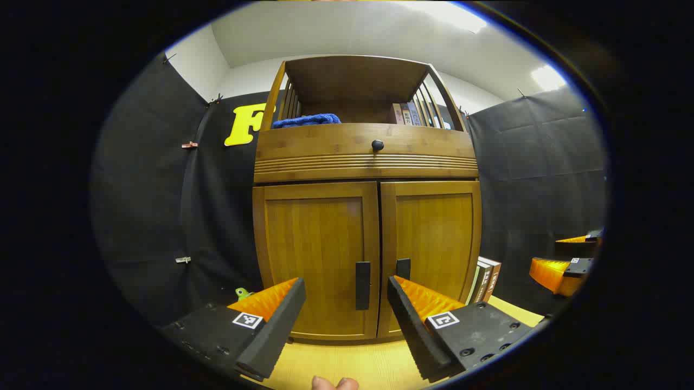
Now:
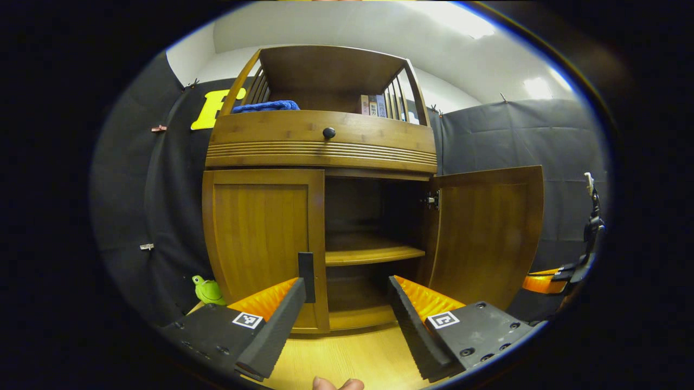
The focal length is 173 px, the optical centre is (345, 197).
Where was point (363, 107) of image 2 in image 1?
[397, 116]
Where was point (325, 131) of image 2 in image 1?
[374, 143]
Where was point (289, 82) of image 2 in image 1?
[319, 94]
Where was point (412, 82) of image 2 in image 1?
[440, 86]
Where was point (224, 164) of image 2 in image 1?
[275, 180]
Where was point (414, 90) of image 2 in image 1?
[444, 95]
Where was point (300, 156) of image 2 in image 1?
[351, 169]
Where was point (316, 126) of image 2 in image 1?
[363, 139]
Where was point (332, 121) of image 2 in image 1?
[377, 132]
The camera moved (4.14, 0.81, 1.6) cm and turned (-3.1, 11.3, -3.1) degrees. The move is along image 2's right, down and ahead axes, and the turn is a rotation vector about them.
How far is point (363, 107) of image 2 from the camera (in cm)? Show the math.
Match in image 1: (397, 116)
Lens distortion: too large to triangulate
Depth ~ 62.8 cm
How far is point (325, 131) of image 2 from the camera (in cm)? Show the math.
Match in image 1: (374, 143)
Lens distortion: too large to triangulate
Depth ~ 34.0 cm
